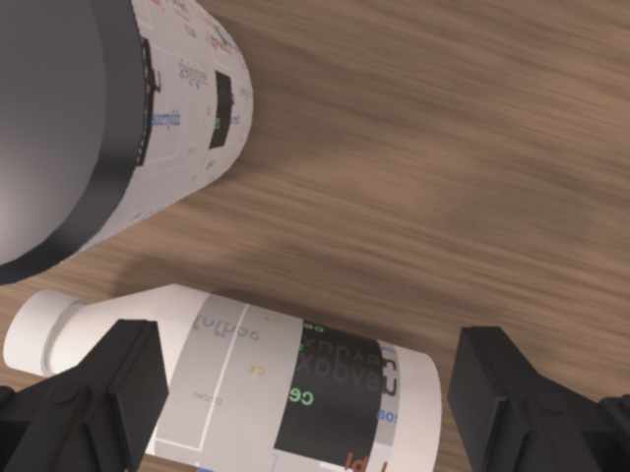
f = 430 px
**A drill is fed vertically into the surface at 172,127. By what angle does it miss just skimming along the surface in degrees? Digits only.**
0

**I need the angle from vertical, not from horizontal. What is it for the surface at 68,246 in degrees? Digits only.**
45

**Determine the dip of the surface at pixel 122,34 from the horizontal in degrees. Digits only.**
45

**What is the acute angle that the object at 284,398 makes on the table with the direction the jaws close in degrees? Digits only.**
15

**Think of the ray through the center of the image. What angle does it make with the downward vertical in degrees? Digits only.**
15

